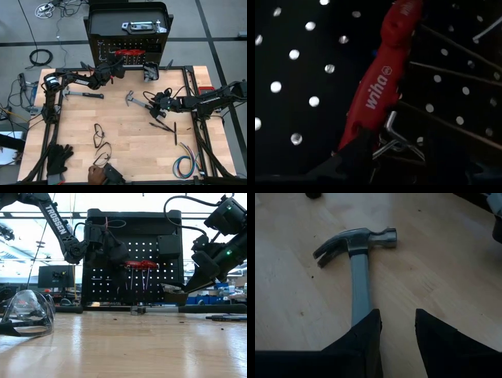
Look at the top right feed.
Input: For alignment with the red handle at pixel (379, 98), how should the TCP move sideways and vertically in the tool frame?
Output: 1.3 cm to the left, then 1.8 cm up
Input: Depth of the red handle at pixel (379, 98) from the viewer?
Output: 12.2 cm
